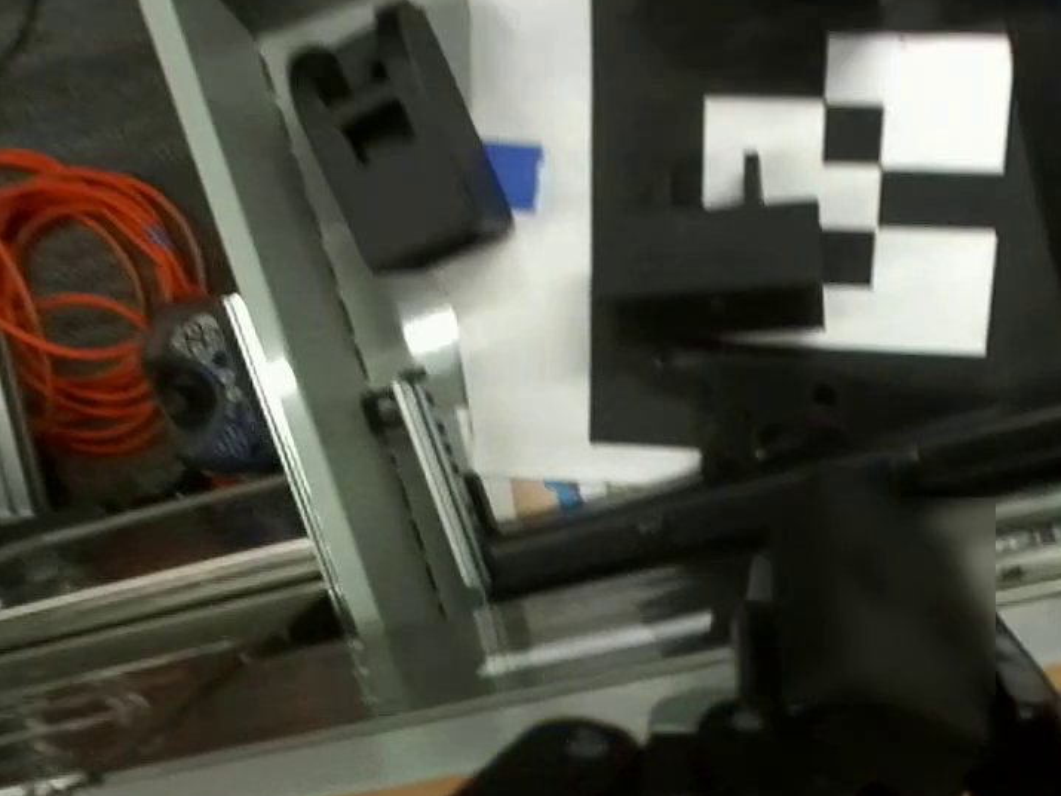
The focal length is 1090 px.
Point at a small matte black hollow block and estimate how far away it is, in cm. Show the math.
Pixel: (389, 128)
Endpoints: (350, 39), (444, 255)
Size in pixels = sqrt((444 - 350)^2 + (255 - 39)^2) = 236 px
Actual size ≈ 8.1 cm
Distance from the camera = focal length * actual size / size in pixels = 1090 * 8.1 / 236 = 37.4 cm
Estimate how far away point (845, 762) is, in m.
0.141
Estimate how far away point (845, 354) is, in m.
0.402
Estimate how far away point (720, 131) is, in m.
0.388
